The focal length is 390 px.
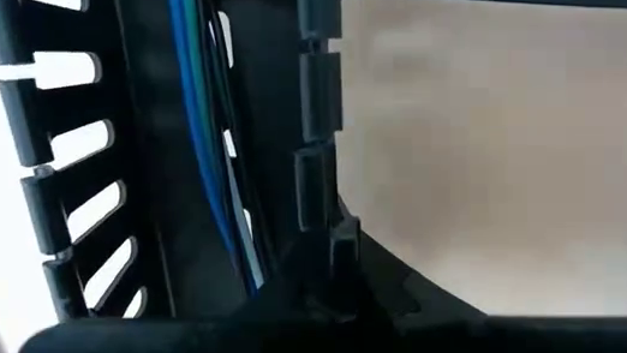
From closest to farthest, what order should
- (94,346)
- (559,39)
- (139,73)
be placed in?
(94,346) < (559,39) < (139,73)

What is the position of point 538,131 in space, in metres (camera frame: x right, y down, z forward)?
(0.056, -0.011, 0.099)

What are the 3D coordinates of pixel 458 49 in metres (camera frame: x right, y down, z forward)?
(0.037, -0.033, 0.101)

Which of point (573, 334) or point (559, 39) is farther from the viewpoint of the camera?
point (559, 39)

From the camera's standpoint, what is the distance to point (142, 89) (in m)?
0.137

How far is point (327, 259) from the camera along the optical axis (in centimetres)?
8.0

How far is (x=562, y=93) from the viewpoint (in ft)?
0.309

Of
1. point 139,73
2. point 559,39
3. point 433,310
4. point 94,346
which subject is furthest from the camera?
point 139,73

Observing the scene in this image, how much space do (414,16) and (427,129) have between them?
3.1cm

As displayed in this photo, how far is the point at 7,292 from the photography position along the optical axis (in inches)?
10.32

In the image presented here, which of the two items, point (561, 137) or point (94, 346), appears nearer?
point (94, 346)

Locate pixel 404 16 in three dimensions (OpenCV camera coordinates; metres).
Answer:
(0.024, -0.043, 0.105)

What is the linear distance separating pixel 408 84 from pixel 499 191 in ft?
0.125

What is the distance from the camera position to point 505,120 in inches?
3.99

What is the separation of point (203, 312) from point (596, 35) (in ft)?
0.510

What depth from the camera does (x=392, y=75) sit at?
0.362 ft

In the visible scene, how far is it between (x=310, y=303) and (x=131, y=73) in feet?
0.373

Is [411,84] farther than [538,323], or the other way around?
[411,84]

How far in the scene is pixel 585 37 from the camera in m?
0.090

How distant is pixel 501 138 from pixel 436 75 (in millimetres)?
24

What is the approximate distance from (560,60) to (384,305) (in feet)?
0.239

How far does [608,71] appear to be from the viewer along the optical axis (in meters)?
0.090

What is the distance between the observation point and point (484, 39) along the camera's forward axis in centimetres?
9.8
